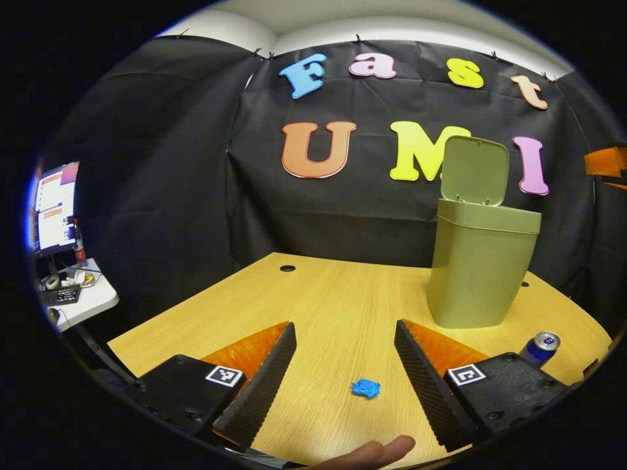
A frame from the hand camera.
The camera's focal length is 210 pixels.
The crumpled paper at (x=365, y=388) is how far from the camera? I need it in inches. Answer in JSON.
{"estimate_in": 7.7}
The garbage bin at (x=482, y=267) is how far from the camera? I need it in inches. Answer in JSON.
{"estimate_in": 10.1}
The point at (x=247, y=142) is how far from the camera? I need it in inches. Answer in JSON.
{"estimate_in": 31.5}
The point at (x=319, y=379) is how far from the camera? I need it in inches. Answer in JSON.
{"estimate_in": 9.1}
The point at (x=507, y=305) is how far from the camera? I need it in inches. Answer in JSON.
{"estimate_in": 9.8}
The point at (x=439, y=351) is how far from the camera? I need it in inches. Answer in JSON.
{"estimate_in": 3.3}
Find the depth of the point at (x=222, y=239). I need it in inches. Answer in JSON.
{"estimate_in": 33.5}
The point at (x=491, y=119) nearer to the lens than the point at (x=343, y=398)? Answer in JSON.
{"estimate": false}
